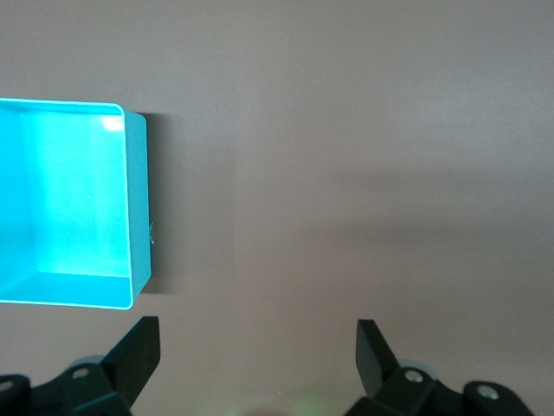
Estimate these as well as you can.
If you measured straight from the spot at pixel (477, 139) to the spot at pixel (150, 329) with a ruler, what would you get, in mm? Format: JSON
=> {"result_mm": 608}
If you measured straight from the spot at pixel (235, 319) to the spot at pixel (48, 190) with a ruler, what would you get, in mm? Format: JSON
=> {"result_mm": 419}
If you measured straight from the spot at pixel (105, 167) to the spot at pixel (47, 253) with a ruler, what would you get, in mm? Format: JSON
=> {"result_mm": 207}
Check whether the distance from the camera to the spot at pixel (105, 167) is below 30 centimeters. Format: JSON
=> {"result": false}
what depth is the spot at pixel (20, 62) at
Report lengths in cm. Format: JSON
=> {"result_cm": 55.9}
